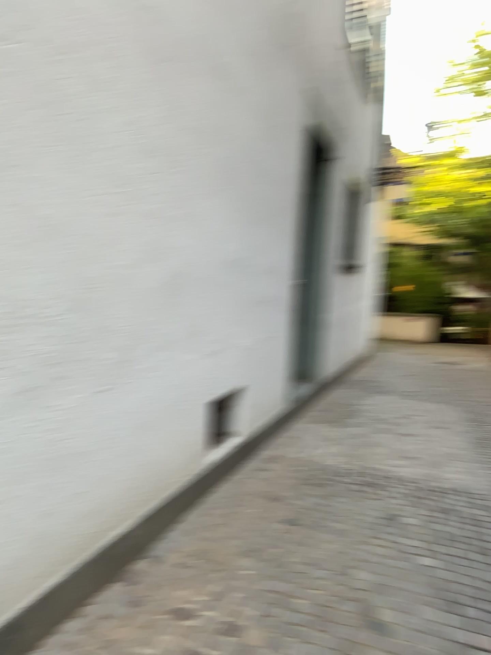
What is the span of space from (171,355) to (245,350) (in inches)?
32.7

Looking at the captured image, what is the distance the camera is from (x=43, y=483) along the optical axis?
201 centimetres

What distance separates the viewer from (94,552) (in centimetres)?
212

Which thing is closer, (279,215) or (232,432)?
(232,432)

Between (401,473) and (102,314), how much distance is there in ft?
9.09

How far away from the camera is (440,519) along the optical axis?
3.30m

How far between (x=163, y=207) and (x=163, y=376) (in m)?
0.69

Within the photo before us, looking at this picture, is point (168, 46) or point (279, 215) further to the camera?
point (279, 215)

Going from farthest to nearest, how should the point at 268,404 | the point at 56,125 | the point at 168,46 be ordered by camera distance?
the point at 268,404 → the point at 168,46 → the point at 56,125

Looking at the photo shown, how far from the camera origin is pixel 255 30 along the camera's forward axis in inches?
110

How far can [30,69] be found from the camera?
6.08 feet

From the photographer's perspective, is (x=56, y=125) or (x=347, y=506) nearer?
(x=56, y=125)

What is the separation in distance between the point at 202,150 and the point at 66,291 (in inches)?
34.9

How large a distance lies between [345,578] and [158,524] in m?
0.90

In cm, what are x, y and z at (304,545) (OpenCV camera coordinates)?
(30, 114, 278)

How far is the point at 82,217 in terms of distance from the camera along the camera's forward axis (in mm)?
2004

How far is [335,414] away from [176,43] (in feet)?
11.3

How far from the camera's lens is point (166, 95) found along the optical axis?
216 cm

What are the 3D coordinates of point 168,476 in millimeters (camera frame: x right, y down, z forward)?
(-332, 682, 2396)

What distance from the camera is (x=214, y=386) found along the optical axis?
2.72m

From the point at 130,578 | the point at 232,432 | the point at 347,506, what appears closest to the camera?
the point at 130,578

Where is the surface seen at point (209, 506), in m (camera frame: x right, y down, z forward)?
(-0.20, 1.08, 3.17)

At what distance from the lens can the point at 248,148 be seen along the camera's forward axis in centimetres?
282
